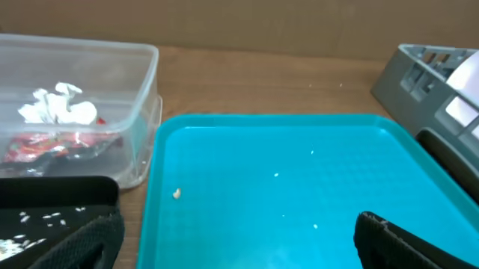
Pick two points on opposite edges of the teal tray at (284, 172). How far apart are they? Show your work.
True size ≈ 41.4 cm
Opposite edges: (147, 191), (463, 191)
Apparent size = 463 − 147 = 316 px
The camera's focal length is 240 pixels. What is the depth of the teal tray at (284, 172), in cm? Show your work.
Depth = focal length × true size / apparent size = 240 × 41.4 / 316 = 31.4 cm
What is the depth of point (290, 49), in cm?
62.6
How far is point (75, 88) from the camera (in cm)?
34.2
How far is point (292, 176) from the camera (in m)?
0.332
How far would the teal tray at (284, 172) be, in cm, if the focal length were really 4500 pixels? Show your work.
Depth = focal length × true size / apparent size = 4500 × 41.4 / 316 = 589.6 cm
